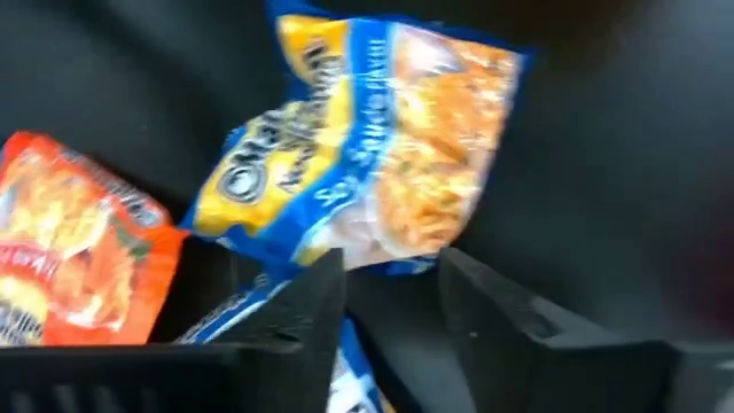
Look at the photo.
- the packet seen at 350,172 horizontal side vs hand: Left
- the packet seen at 350,172 along-axis offset from fingertips: 0.043 m
- the packet seen at 350,172 vert. offset from the gripper's centerline, wrist cam: 0.016 m up
